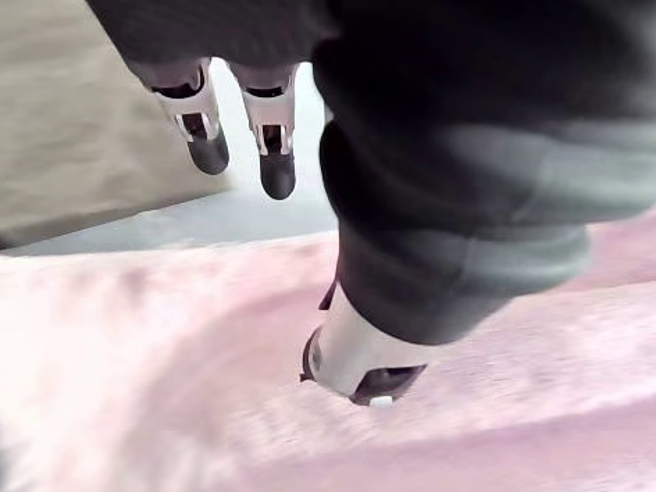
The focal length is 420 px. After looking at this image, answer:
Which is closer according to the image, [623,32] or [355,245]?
[623,32]

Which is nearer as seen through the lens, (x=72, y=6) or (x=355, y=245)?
(x=355, y=245)

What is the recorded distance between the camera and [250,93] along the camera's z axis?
14.4cm

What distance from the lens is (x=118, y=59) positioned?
185 mm

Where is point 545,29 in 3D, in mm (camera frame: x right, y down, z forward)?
(23, -23, 44)

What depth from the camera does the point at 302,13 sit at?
6.7 centimetres

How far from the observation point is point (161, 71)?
11.2 cm

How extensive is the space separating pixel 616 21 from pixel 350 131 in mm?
34

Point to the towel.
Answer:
(360, 453)

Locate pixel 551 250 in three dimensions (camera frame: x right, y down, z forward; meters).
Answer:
(0.037, 0.001, 0.068)

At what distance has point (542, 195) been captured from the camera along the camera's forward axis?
57mm

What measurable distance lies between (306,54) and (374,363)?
2.81 inches

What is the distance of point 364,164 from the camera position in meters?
0.065

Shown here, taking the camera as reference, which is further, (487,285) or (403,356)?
(403,356)

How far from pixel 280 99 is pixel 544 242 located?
0.106 metres

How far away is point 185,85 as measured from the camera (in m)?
0.132

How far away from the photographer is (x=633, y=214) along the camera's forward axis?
0.065m
